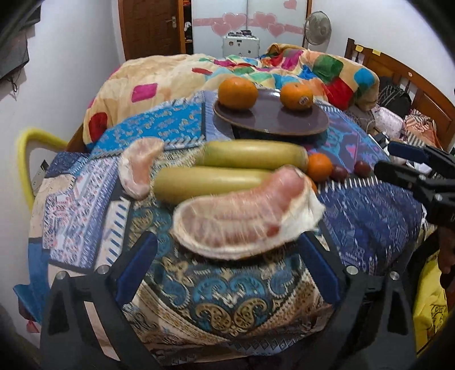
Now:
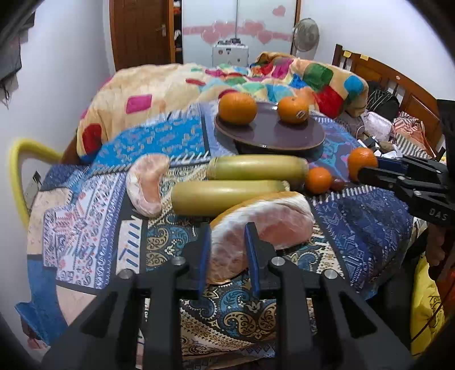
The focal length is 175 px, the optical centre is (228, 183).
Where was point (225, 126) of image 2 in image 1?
[224, 112]
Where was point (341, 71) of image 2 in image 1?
[352, 63]
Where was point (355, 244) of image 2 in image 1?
[354, 241]
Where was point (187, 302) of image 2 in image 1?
[159, 286]
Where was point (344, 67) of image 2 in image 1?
[356, 61]
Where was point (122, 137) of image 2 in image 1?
[123, 123]
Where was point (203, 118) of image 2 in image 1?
[204, 104]
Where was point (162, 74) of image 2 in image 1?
[170, 64]
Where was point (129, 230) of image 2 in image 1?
[117, 211]
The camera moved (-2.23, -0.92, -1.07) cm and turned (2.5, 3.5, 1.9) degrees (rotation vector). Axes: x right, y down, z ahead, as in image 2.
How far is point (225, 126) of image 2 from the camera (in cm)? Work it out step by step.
Same point in image 1: (224, 112)
Lens distortion: small
With the camera's turn undone = (224, 112) rotated by (-2.5, -3.5, -1.9) degrees = (211, 121)
Shift in x = 211 - 225 = -14 px
Pixels from centre = 211 - 228 = -17 px
Depth = (focal length * move right - pixels from centre * move ahead) / shift = (175 * (-2.23) - (-17) * (-1.07)) / (-14) = (-390.25 - 18.19) / (-14) = -408.44 / (-14) = 29.2 cm
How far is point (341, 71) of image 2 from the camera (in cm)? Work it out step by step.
Same point in image 1: (352, 63)
Lens distortion: too large to triangulate
Depth by eye: about 52.3 cm
